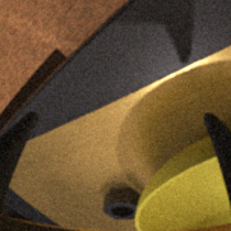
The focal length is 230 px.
Q1. I need to know: is the spot at [170, 105] over 400 mm from the camera?
A1. Nope

Q2. How far into the scene is the bowl at [206, 183], counting from the camera?
A2. I'd say 232 mm.

Q3. Let me know the depth of the spot at [126, 179].
A3. Estimated at 238 mm.

Q4. At what distance from the camera does the spot at [101, 137] appear?
A4. It's 205 mm away.

Q5. Could you estimate how far the spot at [142, 73] is from the camera?
A5. Its depth is about 165 mm.

Q6. Could you estimate how far the nut at [121, 199] is from the camera?
A6. That's 235 mm.

